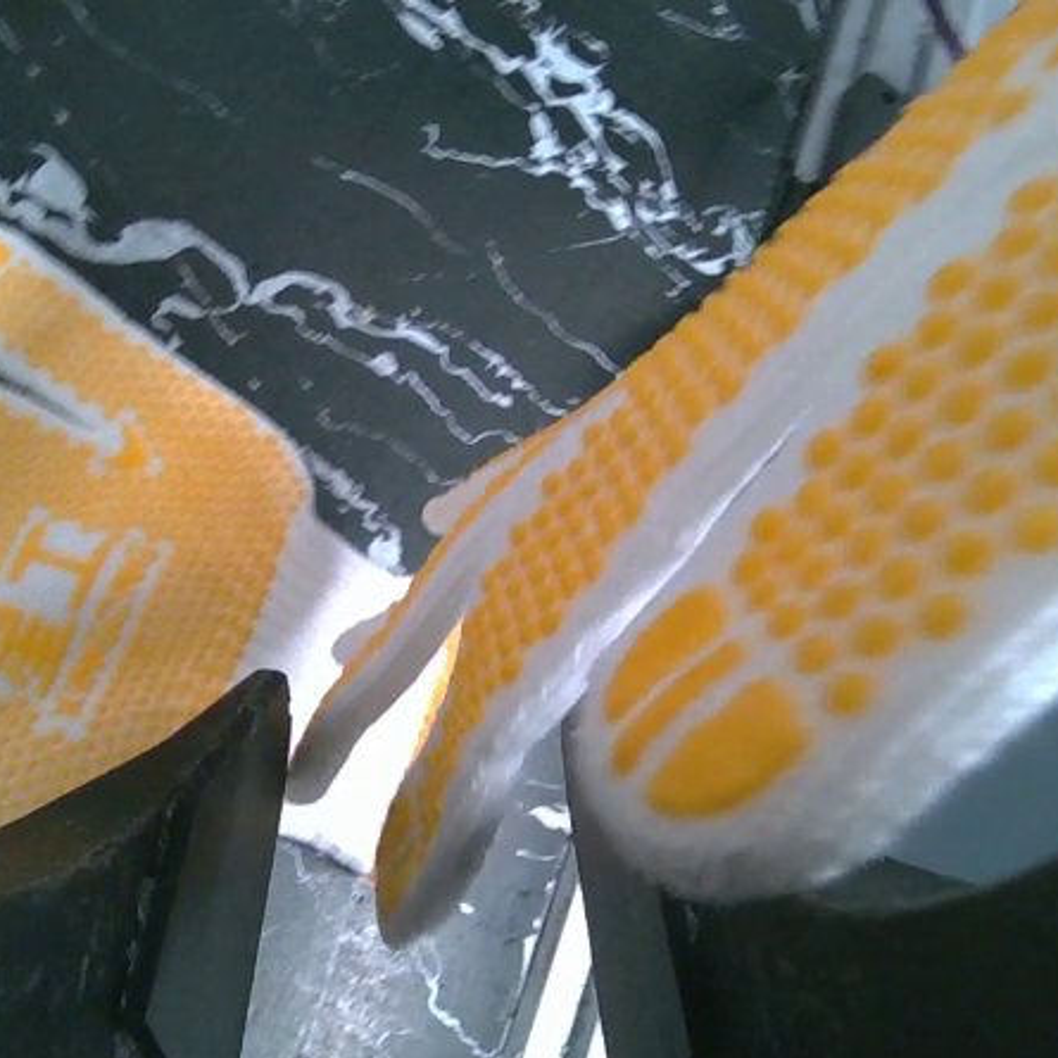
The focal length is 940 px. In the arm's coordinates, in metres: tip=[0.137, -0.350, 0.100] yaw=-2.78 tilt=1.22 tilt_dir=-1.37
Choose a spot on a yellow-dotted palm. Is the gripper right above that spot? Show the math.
Yellow-dotted palm: pixel (899, 486)
Where the gripper would land: (424, 695)
Offset right in the picture ≈ -0.006 m (measured in the arm's xy plane; from this camera angle, the point appears right of the landing spot)
Offset up in the picture ≈ -0.003 m
Picture right, in the arm's axes = (cos(yaw), sin(yaw)) = (cos(-2.78), sin(-2.78)) = (-0.935, -0.354)
Picture up, in the arm's axes = (-sin(yaw), cos(yaw)) = (0.354, -0.935)
Move = offset right · picture right + offset up · picture up = -0.006 · (-0.935, -0.354) + (-0.003) · (0.354, -0.935) = (0.005, 0.005) m
Goal = tip + move = (0.137, -0.350) + (0.005, 0.005) = (0.142, -0.345) m
Distance to move = √(0.005² + 0.005²) = 0.007 m
Lined up (within 0.02 m)? 0.007 < 0.02, so yes
